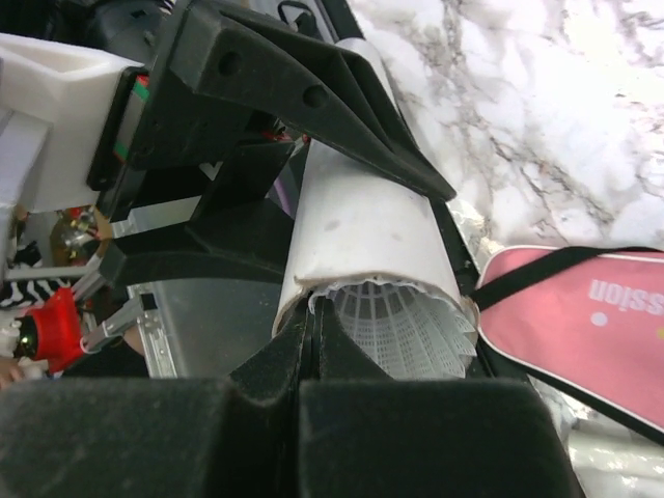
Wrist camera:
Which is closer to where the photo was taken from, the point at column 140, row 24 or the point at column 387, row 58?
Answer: Closer: the point at column 140, row 24
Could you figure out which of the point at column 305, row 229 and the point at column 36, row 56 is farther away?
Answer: The farther one is the point at column 305, row 229.
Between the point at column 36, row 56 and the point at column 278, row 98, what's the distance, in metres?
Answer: Estimated: 0.067 m.
